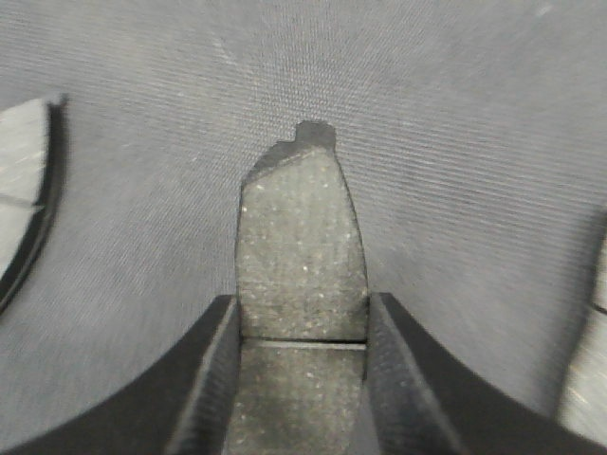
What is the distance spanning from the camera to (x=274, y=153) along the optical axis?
0.406ft

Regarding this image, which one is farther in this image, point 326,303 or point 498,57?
point 498,57

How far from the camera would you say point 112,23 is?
0.24 metres

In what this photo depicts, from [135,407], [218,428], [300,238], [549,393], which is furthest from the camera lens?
[549,393]

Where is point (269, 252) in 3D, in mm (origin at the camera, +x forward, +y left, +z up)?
(119, 9, -10)

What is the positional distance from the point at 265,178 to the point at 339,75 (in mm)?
116

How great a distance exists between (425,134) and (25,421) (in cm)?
21.9

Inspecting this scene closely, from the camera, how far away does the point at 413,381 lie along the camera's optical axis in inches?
3.29

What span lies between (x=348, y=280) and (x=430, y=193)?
0.09 m

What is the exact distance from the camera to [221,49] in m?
0.23

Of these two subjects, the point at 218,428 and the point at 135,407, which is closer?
the point at 135,407

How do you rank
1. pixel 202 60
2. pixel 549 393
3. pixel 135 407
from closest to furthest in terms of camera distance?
pixel 135 407 → pixel 549 393 → pixel 202 60

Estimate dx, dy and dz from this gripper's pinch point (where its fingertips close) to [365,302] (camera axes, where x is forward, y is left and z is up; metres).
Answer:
(0.002, -0.015, 0.007)

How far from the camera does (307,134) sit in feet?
0.41

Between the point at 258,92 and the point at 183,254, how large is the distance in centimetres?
8.3

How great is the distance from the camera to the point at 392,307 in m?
0.11

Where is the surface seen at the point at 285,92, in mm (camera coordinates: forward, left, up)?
(219, 10, 56)

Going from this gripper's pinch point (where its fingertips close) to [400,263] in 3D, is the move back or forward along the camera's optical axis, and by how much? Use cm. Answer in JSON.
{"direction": "forward", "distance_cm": 7.7}

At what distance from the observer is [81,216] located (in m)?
0.22

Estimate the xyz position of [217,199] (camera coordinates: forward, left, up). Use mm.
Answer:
(215, 40, 6)

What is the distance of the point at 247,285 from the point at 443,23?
160 mm

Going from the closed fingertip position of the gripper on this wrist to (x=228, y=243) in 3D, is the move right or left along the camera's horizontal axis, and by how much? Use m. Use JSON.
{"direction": "left", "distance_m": 0.035}

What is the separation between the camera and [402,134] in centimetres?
20.7

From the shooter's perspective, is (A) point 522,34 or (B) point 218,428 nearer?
(B) point 218,428

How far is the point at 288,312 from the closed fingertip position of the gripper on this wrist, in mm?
6

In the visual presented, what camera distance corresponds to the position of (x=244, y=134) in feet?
0.72

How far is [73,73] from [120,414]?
216 millimetres
